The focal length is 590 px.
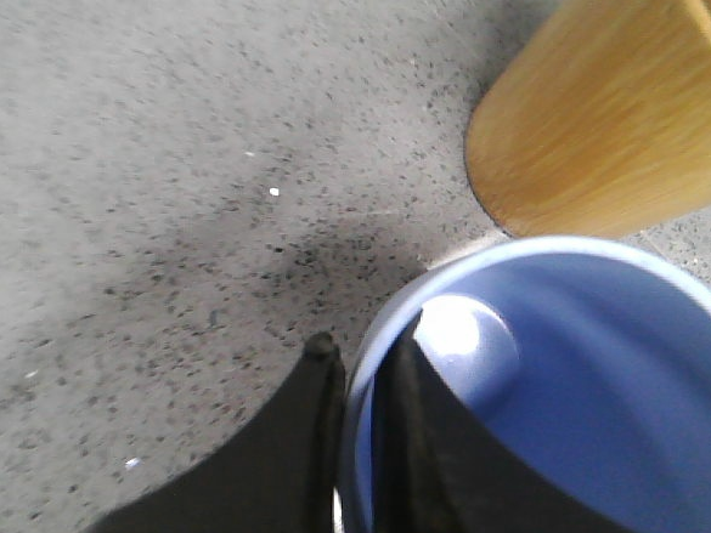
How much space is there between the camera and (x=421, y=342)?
0.634 ft

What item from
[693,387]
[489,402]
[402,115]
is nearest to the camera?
[693,387]

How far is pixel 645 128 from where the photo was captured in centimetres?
14.2

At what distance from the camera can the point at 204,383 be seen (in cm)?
21.7

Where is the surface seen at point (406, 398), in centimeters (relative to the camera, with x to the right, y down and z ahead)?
(0.8, 2.1, 9.4)

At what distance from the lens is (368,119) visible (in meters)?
0.240

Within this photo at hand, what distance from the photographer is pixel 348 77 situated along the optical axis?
0.242 metres

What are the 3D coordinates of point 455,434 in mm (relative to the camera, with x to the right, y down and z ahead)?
(14, 23, 83)

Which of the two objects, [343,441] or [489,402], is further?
[489,402]

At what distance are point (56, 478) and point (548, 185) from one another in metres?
0.189

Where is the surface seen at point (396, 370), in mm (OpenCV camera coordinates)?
(7, 18, 104)

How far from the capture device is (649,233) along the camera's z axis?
9.85 inches

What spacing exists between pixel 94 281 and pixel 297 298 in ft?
0.237

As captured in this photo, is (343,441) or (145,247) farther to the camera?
(145,247)

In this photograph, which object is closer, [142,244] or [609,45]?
[609,45]

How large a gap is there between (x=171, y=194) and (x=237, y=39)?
6.9cm

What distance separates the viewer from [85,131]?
225 mm

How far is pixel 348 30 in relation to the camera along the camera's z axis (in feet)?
0.806

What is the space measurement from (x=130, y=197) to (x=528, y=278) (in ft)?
0.485

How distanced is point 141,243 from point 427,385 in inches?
6.10

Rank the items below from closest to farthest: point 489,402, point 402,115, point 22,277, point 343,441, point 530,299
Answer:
point 343,441 → point 530,299 → point 489,402 → point 22,277 → point 402,115

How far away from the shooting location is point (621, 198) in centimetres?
17.4

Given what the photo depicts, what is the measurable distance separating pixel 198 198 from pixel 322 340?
12.8 centimetres
